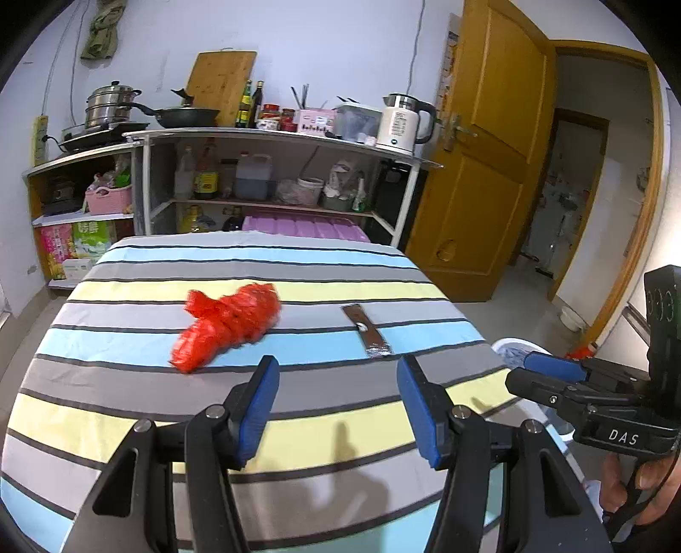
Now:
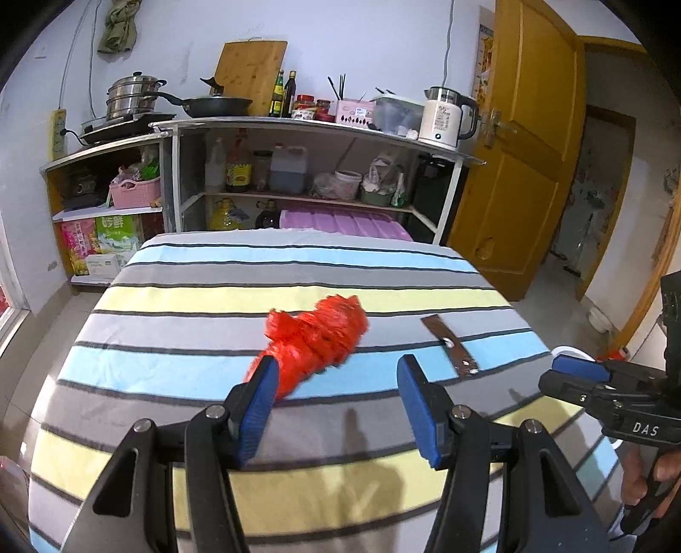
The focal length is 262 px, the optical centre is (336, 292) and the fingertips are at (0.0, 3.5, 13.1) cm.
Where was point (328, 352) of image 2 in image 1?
[238, 327]
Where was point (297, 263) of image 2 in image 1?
[237, 260]
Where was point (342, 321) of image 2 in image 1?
[251, 302]
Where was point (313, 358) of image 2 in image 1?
[225, 333]
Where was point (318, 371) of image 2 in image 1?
[232, 344]
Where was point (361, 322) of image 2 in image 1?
[272, 305]
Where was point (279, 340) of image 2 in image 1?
[197, 315]
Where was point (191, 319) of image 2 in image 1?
[143, 306]
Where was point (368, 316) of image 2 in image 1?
[290, 304]
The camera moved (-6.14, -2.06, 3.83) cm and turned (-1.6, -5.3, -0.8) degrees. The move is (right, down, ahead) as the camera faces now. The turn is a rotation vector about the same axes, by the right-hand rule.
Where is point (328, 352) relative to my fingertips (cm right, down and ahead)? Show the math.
In image 1: (238, 327)
Lens distortion: too large to triangulate
Depth ≈ 19.3 cm
Right of the camera = (x − centre x) × depth / focal length = (328 − 336) × 19.3 / 262 = -0.6 cm
Down from the camera = (y − centre y) × depth / focal length = (352 − 292) × 19.3 / 262 = 4.4 cm
From the fingertips = (right, down, depth) − fingertips = (-0.6, 4.4, 19.3) − (0.0, 3.5, 13.1) = (-0.6, 0.9, 6.2) cm
Would closing now pinch that exact spot? no
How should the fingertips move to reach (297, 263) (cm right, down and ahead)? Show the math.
In image 1: (237, 260)
Lens distortion: too large to triangulate
Depth ≈ 35.0 cm
Right of the camera = (x − centre x) × depth / focal length = (297 − 336) × 35.0 / 262 = -5.2 cm
Down from the camera = (y − centre y) × depth / focal length = (263 − 292) × 35.0 / 262 = -3.9 cm
From the fingertips = (right, down, depth) − fingertips = (-5.2, -3.9, 35.0) − (0.0, 3.5, 13.1) = (-5.2, -7.4, 21.9) cm
Would closing now pinch that exact spot? no
